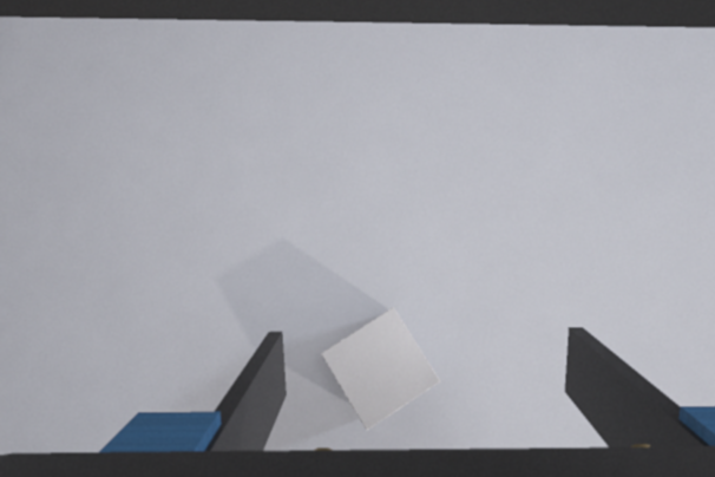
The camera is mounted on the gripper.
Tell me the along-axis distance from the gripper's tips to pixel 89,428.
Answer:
Close to 0.120 m.
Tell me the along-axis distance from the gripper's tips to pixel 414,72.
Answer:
Close to 0.202 m.
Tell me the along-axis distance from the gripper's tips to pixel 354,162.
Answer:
Close to 0.179 m.
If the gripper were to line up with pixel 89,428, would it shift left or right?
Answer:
Hmm, left.
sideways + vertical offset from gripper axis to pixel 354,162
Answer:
You'd go 0.029 m to the left and 0.052 m up.
